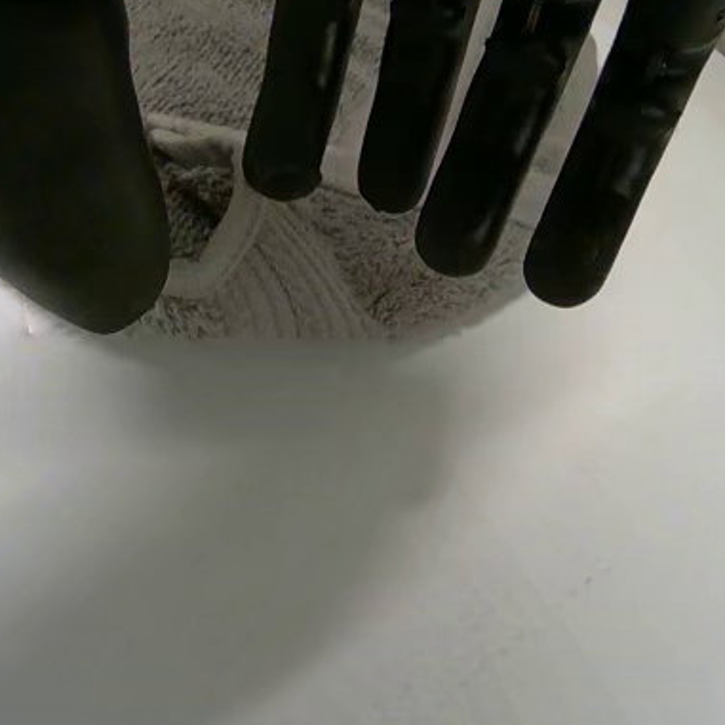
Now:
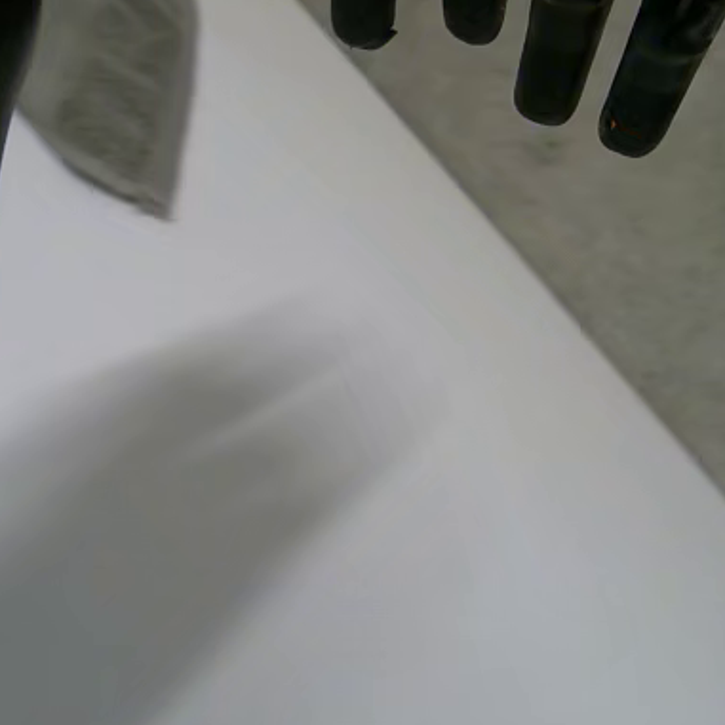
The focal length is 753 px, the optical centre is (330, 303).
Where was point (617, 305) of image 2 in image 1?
out of view
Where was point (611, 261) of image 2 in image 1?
out of view
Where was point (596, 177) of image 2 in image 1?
out of view
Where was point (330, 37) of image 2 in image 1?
hidden
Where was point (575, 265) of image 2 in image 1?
out of view
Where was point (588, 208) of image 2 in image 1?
out of view
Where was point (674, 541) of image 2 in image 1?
out of view
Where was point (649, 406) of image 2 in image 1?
out of view
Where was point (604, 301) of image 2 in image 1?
out of view
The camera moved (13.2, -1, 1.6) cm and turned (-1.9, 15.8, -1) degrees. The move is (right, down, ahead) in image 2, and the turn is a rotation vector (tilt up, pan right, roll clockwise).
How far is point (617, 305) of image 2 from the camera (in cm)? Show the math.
Same point in image 1: out of view, so can't triangulate
Depth ≈ 58.3 cm
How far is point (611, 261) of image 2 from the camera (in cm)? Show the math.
Same point in image 1: out of view, so can't triangulate
Depth ≈ 57.7 cm
